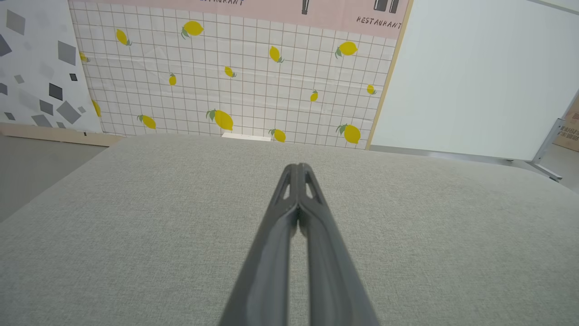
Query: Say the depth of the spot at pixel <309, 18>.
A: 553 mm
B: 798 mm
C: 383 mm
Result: B
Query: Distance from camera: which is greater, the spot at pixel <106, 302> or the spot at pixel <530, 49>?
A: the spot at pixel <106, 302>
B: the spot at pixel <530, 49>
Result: B
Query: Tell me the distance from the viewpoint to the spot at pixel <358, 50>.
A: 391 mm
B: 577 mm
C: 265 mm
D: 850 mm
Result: D
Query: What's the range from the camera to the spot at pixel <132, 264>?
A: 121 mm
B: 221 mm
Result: B
